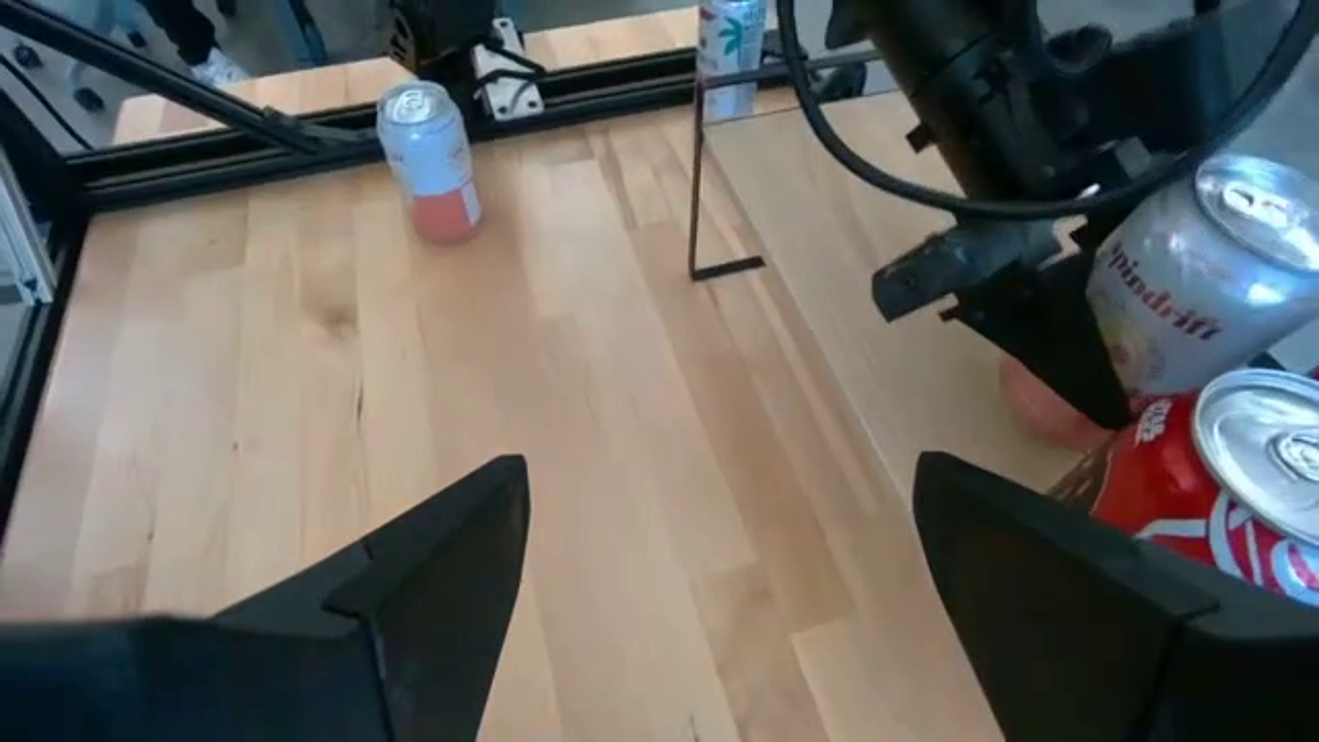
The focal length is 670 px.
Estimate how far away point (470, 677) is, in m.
0.082
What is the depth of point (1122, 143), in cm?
24.7
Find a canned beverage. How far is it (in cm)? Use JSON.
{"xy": [1184, 268], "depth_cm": 22.2}
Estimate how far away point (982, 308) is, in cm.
26.9
